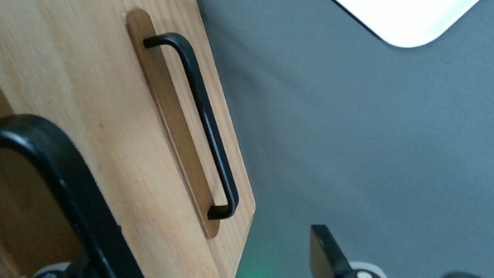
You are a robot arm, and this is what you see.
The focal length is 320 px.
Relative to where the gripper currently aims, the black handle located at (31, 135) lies 57 millimetres to the left and 54 millimetres up.
